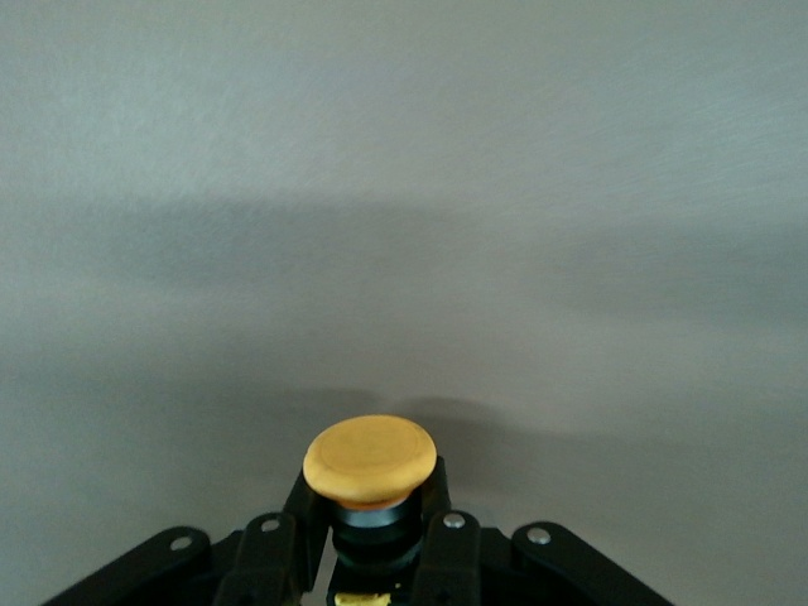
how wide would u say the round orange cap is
0.038 m

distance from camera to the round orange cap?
0.138 m

